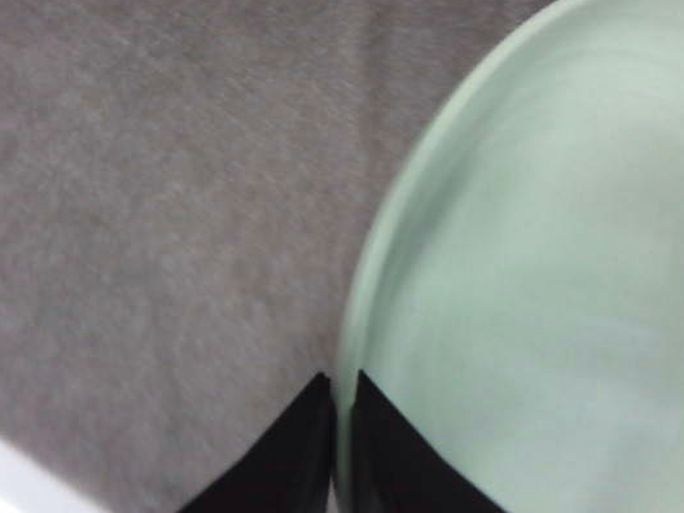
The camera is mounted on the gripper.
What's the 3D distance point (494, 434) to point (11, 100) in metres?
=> 0.209
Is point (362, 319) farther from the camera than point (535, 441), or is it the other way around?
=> point (535, 441)
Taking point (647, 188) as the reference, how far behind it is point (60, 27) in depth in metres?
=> 0.052
